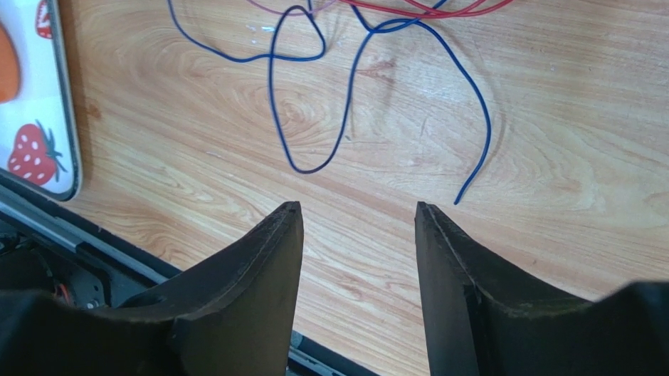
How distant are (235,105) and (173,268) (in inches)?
7.11

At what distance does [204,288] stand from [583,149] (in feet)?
0.599

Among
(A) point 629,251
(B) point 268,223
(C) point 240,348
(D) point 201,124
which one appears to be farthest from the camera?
(D) point 201,124

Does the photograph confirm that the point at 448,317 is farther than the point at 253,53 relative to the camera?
No

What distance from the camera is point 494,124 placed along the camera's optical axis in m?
0.217

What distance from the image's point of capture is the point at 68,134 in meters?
0.381

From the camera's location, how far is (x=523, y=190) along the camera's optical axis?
221mm

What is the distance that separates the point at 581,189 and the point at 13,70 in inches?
17.80

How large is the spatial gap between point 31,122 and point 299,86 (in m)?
0.305

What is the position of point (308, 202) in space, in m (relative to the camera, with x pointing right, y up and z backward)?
(-0.016, -0.009, -0.296)

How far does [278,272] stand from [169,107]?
25.9 centimetres

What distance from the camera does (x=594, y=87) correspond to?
0.620 feet

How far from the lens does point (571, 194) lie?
21.0cm

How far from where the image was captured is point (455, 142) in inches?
9.08

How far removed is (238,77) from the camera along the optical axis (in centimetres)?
29.0

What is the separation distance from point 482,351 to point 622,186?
172mm

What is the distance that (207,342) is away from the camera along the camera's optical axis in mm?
62

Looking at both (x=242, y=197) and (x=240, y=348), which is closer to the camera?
(x=240, y=348)

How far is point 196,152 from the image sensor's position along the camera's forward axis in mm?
335

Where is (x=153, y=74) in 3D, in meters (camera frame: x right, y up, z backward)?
(-0.129, 0.081, -0.329)

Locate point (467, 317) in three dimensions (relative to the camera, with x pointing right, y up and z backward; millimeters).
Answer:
(21, -20, -73)

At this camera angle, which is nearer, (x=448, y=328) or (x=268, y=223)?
(x=448, y=328)

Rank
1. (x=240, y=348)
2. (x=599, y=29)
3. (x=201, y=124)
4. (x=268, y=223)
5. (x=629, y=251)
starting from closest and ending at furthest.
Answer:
1. (x=240, y=348)
2. (x=268, y=223)
3. (x=599, y=29)
4. (x=629, y=251)
5. (x=201, y=124)
